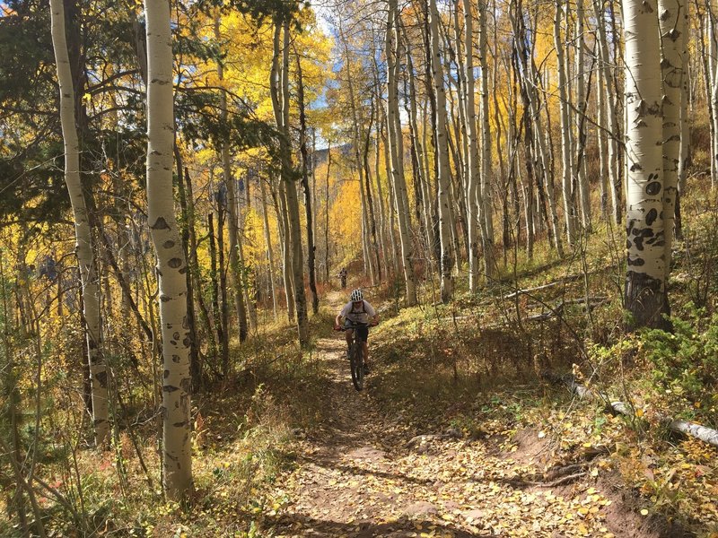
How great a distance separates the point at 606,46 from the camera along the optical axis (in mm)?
9656

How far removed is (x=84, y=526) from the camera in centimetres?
312

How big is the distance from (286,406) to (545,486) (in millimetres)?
3816

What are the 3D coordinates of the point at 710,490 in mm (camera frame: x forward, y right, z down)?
(2904, 2362, 1487)

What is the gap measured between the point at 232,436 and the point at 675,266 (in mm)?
7368

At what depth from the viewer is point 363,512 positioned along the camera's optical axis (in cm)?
375

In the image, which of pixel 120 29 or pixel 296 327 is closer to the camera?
pixel 120 29

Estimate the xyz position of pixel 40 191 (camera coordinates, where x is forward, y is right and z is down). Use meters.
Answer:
(6.51, -4.80, -1.17)

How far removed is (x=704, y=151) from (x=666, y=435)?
22059mm

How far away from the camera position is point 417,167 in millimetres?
17031

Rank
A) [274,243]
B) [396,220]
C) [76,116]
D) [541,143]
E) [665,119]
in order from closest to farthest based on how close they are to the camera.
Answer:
[665,119] < [76,116] < [541,143] < [396,220] < [274,243]

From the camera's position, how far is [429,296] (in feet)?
40.2

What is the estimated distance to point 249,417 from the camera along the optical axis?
6.02m

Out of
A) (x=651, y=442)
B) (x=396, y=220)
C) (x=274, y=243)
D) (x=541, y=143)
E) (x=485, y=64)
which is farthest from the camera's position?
(x=274, y=243)

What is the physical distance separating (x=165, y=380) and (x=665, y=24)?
6433mm

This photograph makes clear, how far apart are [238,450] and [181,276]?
246cm

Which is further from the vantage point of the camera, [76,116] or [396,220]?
[396,220]

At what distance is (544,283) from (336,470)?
6961mm

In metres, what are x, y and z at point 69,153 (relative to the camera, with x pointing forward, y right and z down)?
(5.25, -3.52, -1.40)

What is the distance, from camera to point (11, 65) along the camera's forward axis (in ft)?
20.6

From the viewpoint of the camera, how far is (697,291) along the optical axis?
4.99 meters

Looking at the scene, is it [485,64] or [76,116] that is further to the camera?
[485,64]

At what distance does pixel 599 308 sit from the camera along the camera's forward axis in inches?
253
